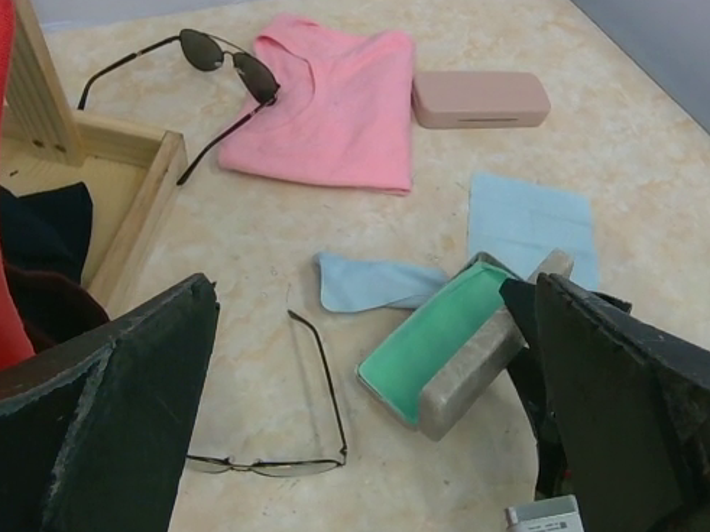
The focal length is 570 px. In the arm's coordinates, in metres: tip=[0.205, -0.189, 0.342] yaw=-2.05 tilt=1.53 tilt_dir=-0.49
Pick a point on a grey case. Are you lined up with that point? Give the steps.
Grey case: at (469, 362)
Going straight down, the gripper lands at: (306, 517)
Error right in the image ~ 0.092 m
Error up in the image ~ 0.073 m
Image right, in the arm's axes = (cos(yaw), sin(yaw)) = (cos(-2.05), sin(-2.05)) = (-0.461, -0.887)
Image up, in the arm's axes = (-sin(yaw), cos(yaw)) = (0.887, -0.461)
Move = error right * image right + error up * image up = 0.092 * (-0.461, -0.887) + 0.073 * (0.887, -0.461) = (0.022, -0.115) m
Goal = tip + move = (0.205, -0.189) + (0.022, -0.115) = (0.227, -0.304) m
Length of the move = sqrt(0.022**2 + (-0.115)**2) = 0.117 m
Lined up (within 0.02 m)? 0.117 >= 0.02, so no
